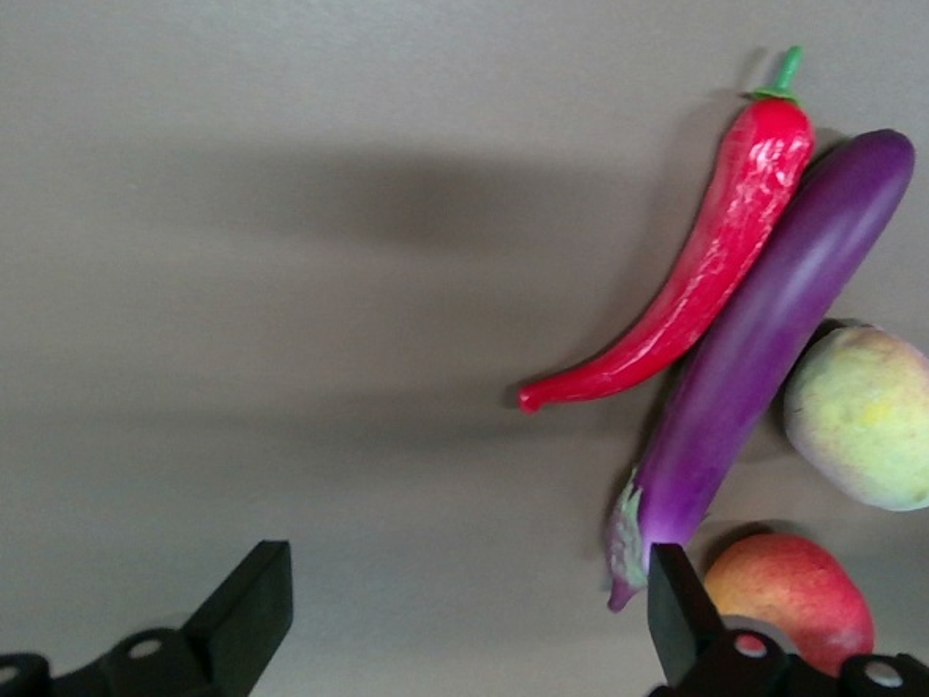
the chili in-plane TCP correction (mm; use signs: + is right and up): 78, 73
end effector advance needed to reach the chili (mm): 87
